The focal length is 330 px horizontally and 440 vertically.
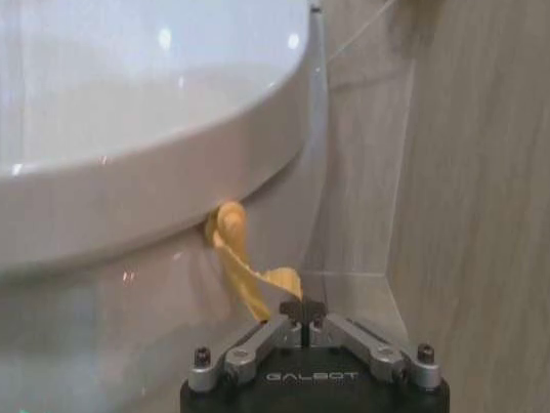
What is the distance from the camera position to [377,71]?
0.818 meters

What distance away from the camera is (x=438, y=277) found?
2.075 feet

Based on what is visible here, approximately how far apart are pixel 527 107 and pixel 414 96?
39.5 centimetres

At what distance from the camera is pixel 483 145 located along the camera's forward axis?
0.513 meters

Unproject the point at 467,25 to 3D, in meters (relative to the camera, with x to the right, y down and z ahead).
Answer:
(0.350, -0.247, 0.581)

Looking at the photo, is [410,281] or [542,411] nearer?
[542,411]

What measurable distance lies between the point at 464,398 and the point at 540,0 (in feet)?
1.455

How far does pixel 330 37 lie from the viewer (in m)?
0.798

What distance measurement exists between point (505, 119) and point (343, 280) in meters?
0.574

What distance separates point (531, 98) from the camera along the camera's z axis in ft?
1.362

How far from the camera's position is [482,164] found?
0.514 meters

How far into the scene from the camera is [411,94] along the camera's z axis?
2.693ft

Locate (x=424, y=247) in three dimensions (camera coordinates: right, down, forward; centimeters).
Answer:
(33.1, 6.7, 71.4)

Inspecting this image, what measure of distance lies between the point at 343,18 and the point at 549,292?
1.944 feet

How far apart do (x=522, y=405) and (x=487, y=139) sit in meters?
0.291

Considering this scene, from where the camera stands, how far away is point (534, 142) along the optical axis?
40.5 cm

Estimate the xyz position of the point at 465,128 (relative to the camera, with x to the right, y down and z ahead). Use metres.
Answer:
(0.339, -0.104, 0.571)

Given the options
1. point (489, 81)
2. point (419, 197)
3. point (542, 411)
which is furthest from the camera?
point (419, 197)

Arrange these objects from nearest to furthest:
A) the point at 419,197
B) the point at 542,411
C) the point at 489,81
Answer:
the point at 542,411 < the point at 489,81 < the point at 419,197

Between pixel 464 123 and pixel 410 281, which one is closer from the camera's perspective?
pixel 464 123

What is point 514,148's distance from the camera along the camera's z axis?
0.442 metres

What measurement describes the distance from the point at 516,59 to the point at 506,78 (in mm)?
25
